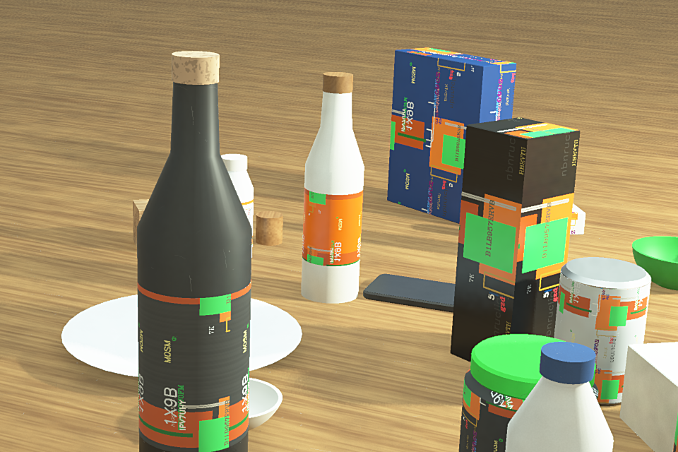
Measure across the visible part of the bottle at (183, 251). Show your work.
Real span ≈ 7.4 cm
Edges: (137, 251), (251, 251)
Span in the image = 251 - 137 = 114 px
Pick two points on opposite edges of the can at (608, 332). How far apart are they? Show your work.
Real span ≈ 7.2 cm
Edges: (555, 326), (643, 336)
Span in the image = √((643 - 555)² + (336 - 326)²) = 89 px
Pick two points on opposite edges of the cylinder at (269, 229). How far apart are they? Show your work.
Real span ≈ 4.0 cm
Edges: (269, 211), (269, 245)
Span in the image = 245 - 211 = 34 px
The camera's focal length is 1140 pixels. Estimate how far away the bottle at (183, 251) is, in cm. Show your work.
Depth = focal length · real span / span in the image = 1140 · 7.4 / 114 = 74.0 cm
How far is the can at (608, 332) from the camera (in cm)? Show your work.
Depth = focal length · real span / span in the image = 1140 · 7.2 / 89 = 92.2 cm
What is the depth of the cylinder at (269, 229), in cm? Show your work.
Depth = focal length · real span / span in the image = 1140 · 4.0 / 34 = 134.1 cm
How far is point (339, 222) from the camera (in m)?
1.146
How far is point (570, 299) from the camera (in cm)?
94.3
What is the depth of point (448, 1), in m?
4.707
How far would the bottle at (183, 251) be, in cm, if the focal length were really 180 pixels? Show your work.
Depth = focal length · real span / span in the image = 180 · 7.4 / 114 = 11.7 cm
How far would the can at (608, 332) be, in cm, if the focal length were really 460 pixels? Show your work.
Depth = focal length · real span / span in the image = 460 · 7.2 / 89 = 37.2 cm
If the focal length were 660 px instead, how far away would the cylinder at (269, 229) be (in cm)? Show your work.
Depth = focal length · real span / span in the image = 660 · 4.0 / 34 = 77.6 cm
